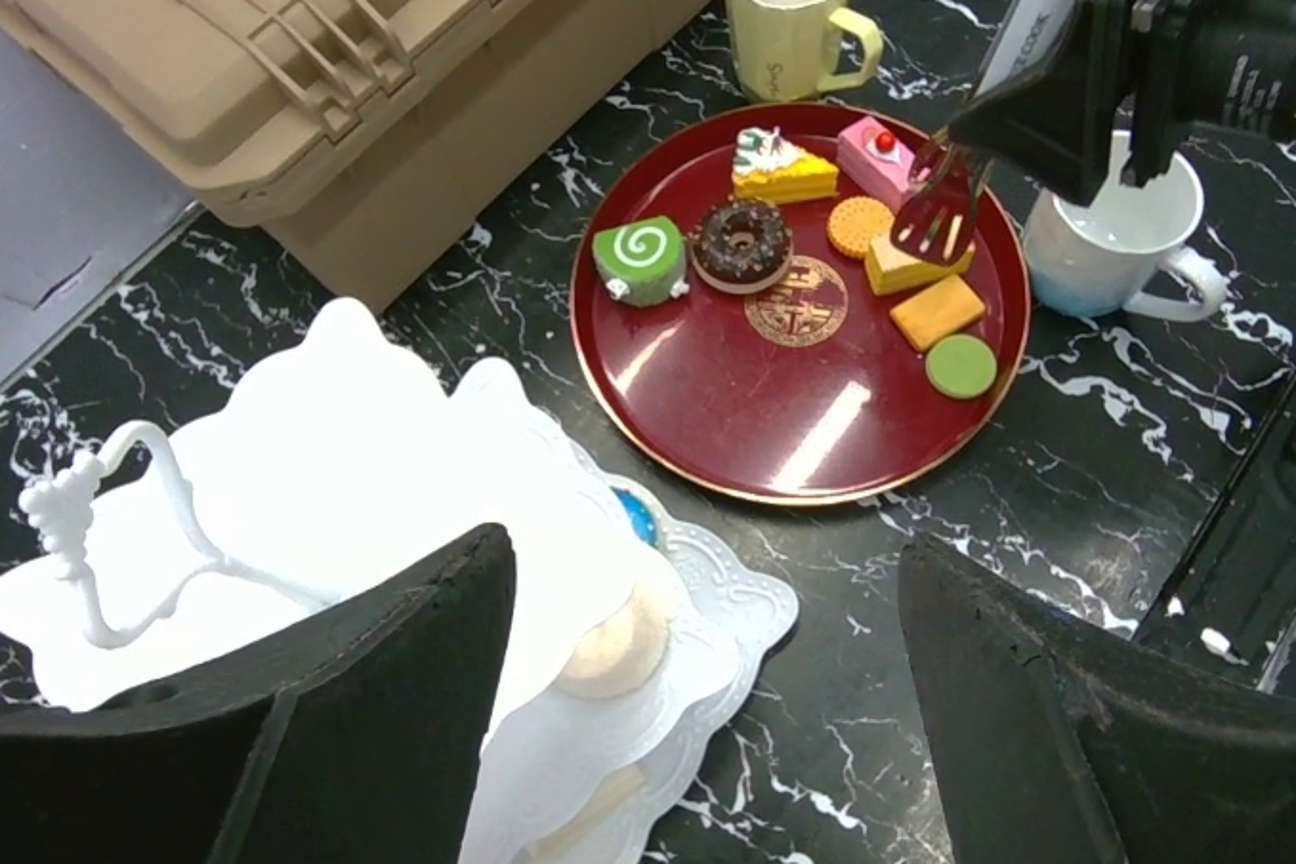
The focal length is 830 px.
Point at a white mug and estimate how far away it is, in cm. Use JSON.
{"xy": [789, 14], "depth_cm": 51.7}
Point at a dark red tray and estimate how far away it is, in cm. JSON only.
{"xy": [768, 390], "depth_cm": 54.6}
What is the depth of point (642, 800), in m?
0.453
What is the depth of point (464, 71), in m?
0.491
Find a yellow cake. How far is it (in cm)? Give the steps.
Location: (779, 174)
Endpoints: (733, 160), (837, 175)
Apparent size = √((837 − 733)² + (175 − 160)²) = 105 px
Actual size ≈ 7.3 cm
Depth = focal length × actual size / apparent size = 830 × 7.3 / 105 = 57.7 cm
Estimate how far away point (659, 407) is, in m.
0.544
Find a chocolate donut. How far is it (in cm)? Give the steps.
Location: (745, 237)
Endpoints: (695, 270), (784, 225)
Apparent size = √((784 − 695)² + (270 − 225)²) = 100 px
Actual size ≈ 6.6 cm
Depth = focal length × actual size / apparent size = 830 × 6.6 / 100 = 54.8 cm
